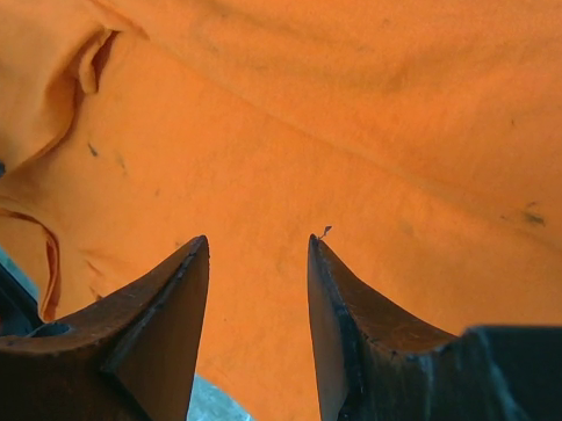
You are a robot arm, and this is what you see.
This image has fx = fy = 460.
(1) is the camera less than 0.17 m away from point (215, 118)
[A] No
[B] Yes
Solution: A
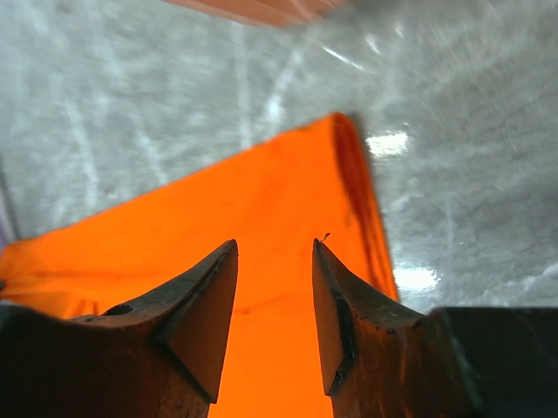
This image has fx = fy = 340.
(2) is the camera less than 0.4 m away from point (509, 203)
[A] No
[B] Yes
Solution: B
